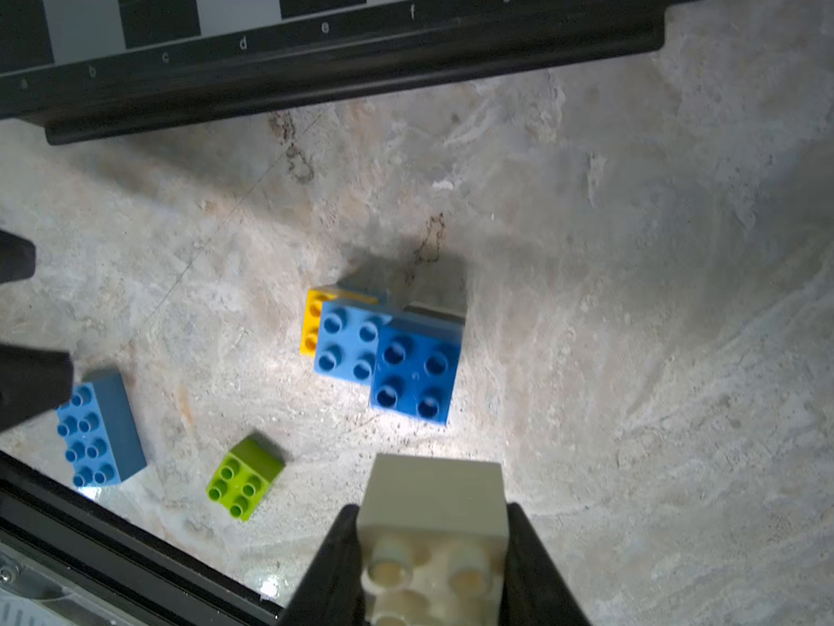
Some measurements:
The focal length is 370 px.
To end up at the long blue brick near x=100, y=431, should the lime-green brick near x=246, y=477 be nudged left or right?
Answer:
left
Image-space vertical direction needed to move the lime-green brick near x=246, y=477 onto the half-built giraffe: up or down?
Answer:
up
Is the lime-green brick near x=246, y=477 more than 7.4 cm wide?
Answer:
No
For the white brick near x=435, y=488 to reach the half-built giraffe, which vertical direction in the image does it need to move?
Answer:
up
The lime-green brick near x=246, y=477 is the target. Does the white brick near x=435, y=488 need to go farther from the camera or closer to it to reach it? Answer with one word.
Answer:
farther
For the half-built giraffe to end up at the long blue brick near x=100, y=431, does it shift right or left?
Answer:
left
